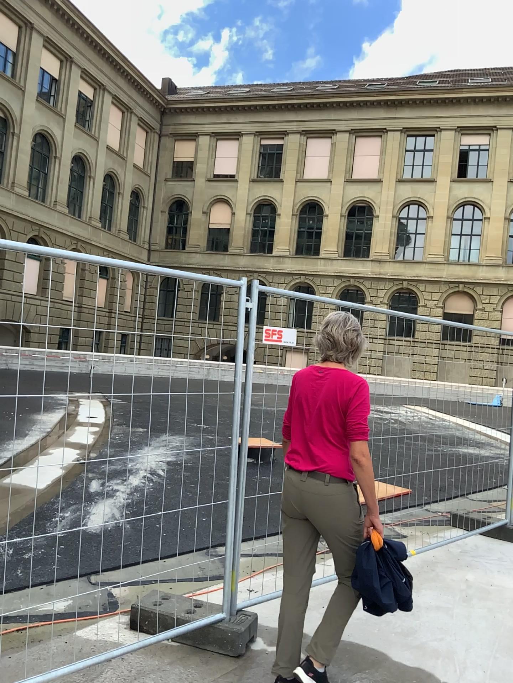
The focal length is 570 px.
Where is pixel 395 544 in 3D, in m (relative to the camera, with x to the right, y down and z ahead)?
(0.62, 0.93, 2.58)

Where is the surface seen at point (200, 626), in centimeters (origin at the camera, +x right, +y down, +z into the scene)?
(-30, 152, 300)

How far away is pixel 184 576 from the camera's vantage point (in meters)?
3.89

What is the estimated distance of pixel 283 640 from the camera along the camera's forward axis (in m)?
2.57

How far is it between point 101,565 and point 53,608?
0.54 metres

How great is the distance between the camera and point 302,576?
269cm

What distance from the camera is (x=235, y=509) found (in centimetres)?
307

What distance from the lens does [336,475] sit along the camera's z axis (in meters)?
2.53

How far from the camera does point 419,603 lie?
3.78m

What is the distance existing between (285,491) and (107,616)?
1.45 metres

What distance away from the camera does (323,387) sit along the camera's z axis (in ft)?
8.44

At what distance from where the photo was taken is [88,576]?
375 centimetres

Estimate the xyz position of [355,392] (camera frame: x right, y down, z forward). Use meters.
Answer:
(0.44, 0.24, 2.54)

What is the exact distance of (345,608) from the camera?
2.65 m
